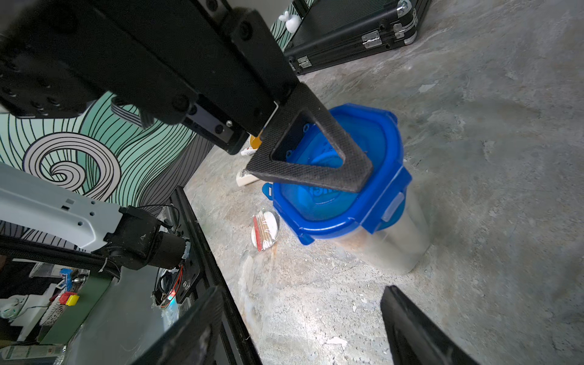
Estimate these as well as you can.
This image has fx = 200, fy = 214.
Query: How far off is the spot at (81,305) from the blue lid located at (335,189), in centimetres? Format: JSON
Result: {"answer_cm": 89.2}
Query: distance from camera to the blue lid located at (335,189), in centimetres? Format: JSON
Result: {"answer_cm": 10.2}
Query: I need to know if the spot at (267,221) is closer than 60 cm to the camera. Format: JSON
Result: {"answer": true}
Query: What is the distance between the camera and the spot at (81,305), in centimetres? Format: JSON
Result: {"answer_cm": 60.3}
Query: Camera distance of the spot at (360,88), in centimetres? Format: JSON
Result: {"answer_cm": 37.5}
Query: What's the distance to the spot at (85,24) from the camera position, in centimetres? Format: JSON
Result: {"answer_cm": 6.7}
